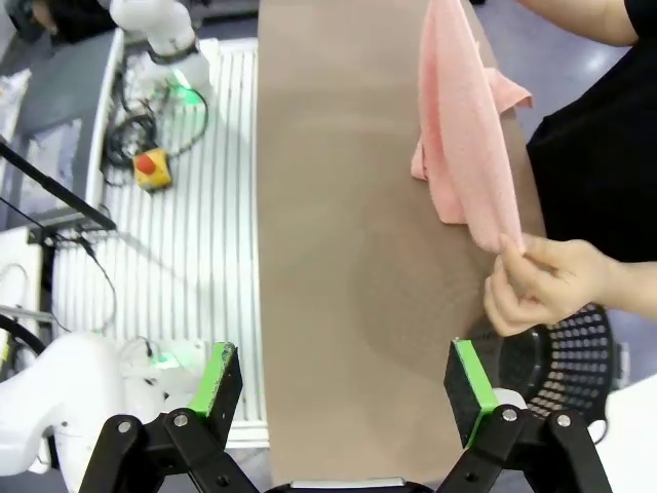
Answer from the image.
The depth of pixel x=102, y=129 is 32 inches.
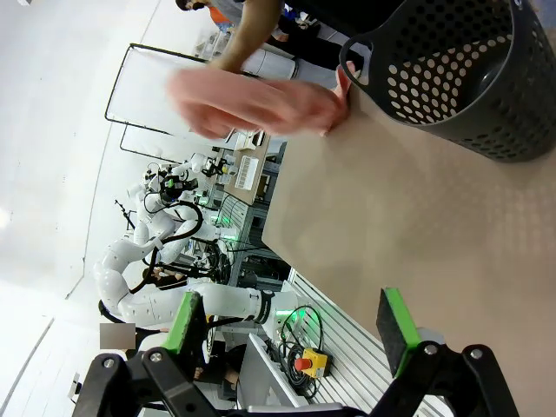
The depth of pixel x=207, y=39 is 147 inches.
